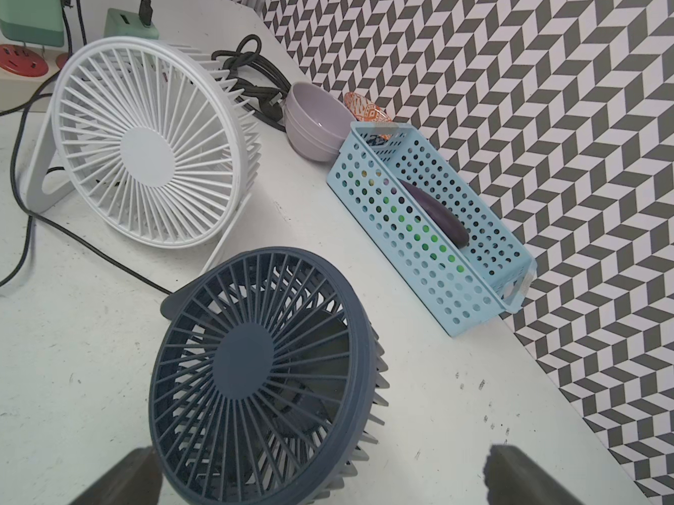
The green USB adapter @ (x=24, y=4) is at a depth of 24.1 cm.
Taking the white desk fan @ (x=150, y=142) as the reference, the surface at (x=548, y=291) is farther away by 32.6 cm.
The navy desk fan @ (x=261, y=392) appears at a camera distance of 14.8 cm.
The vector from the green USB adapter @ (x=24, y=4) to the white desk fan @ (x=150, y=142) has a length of 16.6 cm.
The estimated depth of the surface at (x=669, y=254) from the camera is 46.1 cm.
